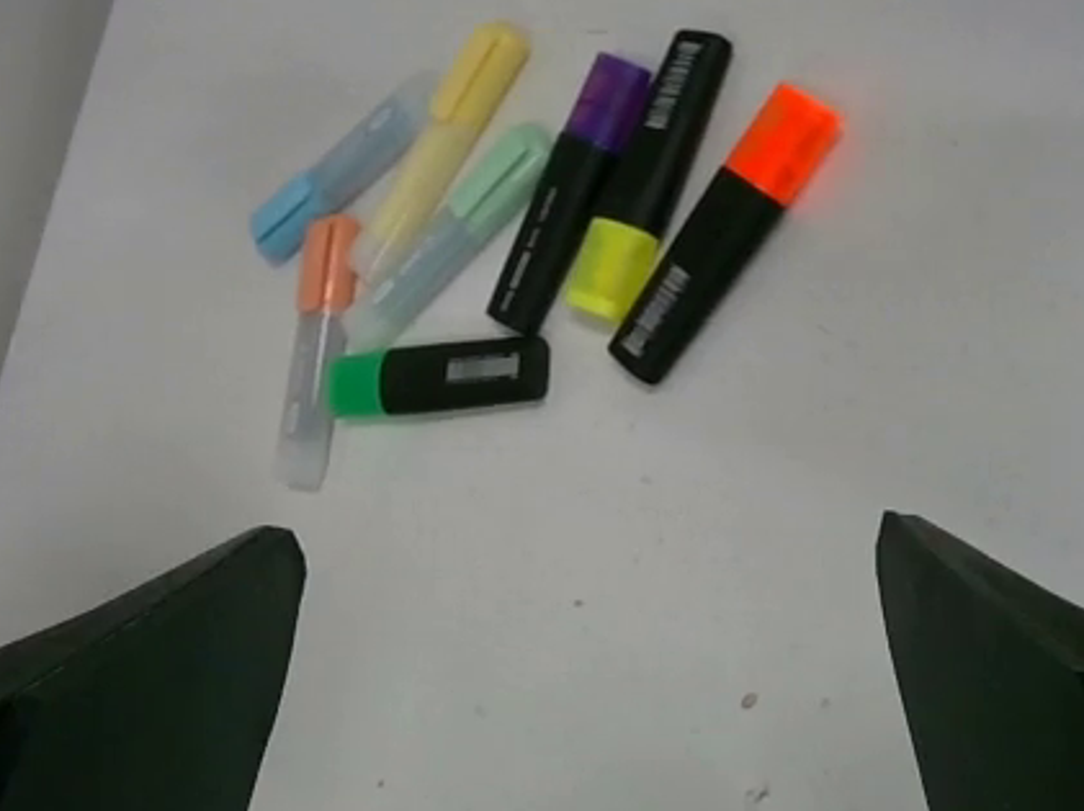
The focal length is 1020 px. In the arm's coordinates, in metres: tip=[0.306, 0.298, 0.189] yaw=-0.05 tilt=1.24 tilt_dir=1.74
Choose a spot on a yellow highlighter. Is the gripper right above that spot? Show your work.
Yellow highlighter: pixel (495, 55)
Spot straight below the gripper: (938, 624)
Gap right in the image ≈ -0.142 m
Gap up in the image ≈ 0.227 m
Image right, in the arm's axes = (cos(yaw), sin(yaw)) = (cos(-0.05), sin(-0.05)) = (0.999, -0.050)
Image up, in the arm's axes = (-sin(yaw), cos(yaw)) = (0.050, 0.999)
Move = gap right · image right + gap up · image up = -0.142 · (0.999, -0.050) + 0.227 · (0.050, 0.999) = (-0.131, 0.234) m
Target = tip + move = (0.306, 0.298) + (-0.131, 0.234) = (0.175, 0.532) m
Length of the move = √((-0.131)² + 0.234²) = 0.268 m
Lined up (within 0.02 m)? 0.268 ≥ 0.02, so no
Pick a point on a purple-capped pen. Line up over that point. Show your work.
Purple-capped pen: pixel (608, 106)
Spot straight below the gripper: (938, 624)
Gap right in the image ≈ -0.089 m
Gap up in the image ≈ 0.184 m
Image right, in the arm's axes = (cos(yaw), sin(yaw)) = (cos(-0.05), sin(-0.05)) = (0.999, -0.050)
Image up, in the arm's axes = (-sin(yaw), cos(yaw)) = (0.050, 0.999)
Move = gap right · image right + gap up · image up = -0.089 · (0.999, -0.050) + 0.184 · (0.050, 0.999) = (-0.080, 0.188) m
Target = tip + move = (0.306, 0.298) + (-0.080, 0.188) = (0.226, 0.486) m
Length of the move = √((-0.080)² + 0.188²) = 0.204 m
Lined up to begin with (within 0.02 m)? 0.204 ≥ 0.02, so no
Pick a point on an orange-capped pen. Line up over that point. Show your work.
Orange-capped pen: pixel (323, 269)
Spot straight below the gripper: (938, 624)
Gap right in the image ≈ -0.236 m
Gap up in the image ≈ 0.162 m
Image right, in the arm's axes = (cos(yaw), sin(yaw)) = (cos(-0.05), sin(-0.05)) = (0.999, -0.050)
Image up, in the arm's axes = (-sin(yaw), cos(yaw)) = (0.050, 0.999)
Move = gap right · image right + gap up · image up = -0.236 · (0.999, -0.050) + 0.162 · (0.050, 0.999) = (-0.228, 0.174) m
Target = tip + move = (0.306, 0.298) + (-0.228, 0.174) = (0.078, 0.472) m
Length of the move = √((-0.228)² + 0.174²) = 0.287 m
Lined up to begin with (within 0.02 m)? 0.287 ≥ 0.02, so no
